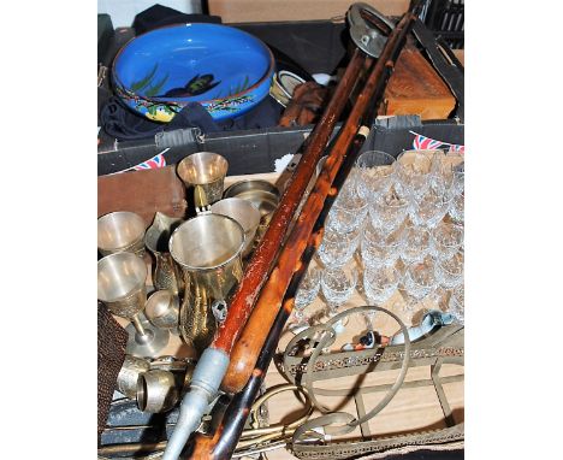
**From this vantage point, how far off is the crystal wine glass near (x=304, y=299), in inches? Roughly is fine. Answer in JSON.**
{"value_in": 34}

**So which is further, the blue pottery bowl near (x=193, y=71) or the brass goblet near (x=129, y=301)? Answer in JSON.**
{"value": "blue pottery bowl"}

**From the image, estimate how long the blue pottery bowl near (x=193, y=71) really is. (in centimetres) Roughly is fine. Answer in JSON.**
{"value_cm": 25}

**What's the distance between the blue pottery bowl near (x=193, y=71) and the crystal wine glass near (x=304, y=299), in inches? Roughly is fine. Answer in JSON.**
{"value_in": 20}

